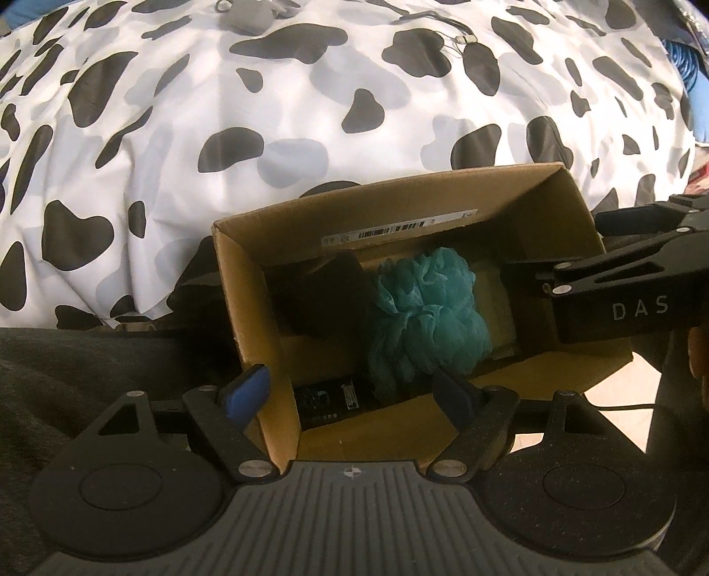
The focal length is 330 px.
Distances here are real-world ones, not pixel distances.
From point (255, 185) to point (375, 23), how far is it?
216 mm

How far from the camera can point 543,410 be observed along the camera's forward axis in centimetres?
8.2

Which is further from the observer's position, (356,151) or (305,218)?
(356,151)

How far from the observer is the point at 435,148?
0.239 meters

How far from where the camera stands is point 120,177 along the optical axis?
0.184 m

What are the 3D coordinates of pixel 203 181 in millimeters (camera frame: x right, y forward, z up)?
(-104, 205, 79)

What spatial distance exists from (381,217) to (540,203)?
144mm

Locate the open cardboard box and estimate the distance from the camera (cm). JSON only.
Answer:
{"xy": [248, 283], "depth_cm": 20.6}

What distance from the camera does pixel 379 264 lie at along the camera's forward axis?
0.948ft

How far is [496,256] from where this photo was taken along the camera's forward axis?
322 millimetres

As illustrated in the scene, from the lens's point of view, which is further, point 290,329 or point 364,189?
point 290,329

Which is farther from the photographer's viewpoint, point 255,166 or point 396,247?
point 396,247

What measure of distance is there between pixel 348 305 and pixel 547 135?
0.258 m

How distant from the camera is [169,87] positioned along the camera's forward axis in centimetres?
19.3

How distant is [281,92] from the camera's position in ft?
0.688

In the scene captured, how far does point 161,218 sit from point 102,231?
5.4 centimetres

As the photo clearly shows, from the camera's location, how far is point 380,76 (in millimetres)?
227

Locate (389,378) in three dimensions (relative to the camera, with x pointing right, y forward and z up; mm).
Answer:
(30, 257, -66)

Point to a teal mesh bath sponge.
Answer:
(425, 309)
